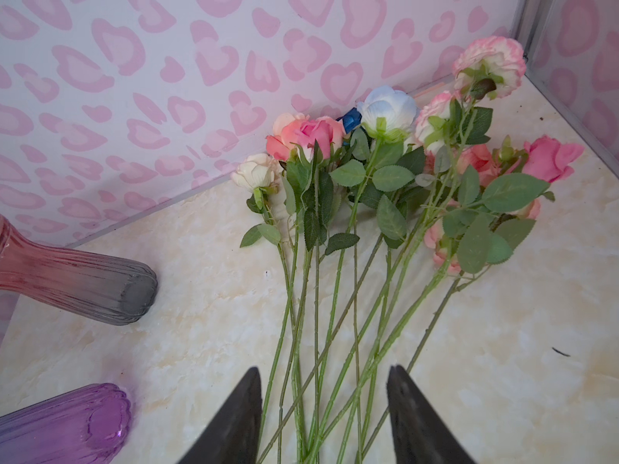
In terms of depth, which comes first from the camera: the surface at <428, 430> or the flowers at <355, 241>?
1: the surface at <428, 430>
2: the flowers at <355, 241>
1
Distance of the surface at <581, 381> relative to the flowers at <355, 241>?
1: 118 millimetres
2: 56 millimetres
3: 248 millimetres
3
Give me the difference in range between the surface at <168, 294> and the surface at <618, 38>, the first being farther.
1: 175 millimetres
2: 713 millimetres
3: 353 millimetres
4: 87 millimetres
1
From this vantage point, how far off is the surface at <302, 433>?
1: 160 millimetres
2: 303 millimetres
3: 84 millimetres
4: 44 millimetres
2
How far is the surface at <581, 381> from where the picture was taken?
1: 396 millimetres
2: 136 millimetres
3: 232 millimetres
3
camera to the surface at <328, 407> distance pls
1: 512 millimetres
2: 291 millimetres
2
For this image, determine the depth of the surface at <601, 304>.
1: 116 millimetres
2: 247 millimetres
2
